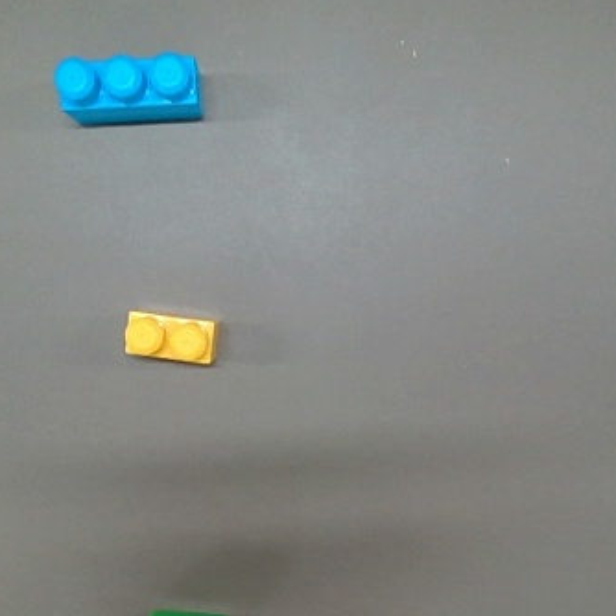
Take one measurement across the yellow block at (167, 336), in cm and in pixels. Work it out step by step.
Physical size ≈ 6.5 cm
Opposite edges: (125, 331), (215, 343)
Size in the image = √((215 - 125)² + (343 - 331)²) = 91 px
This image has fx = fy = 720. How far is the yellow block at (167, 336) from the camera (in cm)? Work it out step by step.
Distance from the camera = focal length · physical size / size in the image = 720 · 6.5 / 91 = 51.4 cm
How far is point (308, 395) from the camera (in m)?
0.563
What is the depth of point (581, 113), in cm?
52.6
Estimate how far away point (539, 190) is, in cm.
53.6
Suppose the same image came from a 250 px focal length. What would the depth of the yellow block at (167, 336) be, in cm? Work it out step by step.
Distance from the camera = focal length · physical size / size in the image = 250 · 6.5 / 91 = 17.9 cm
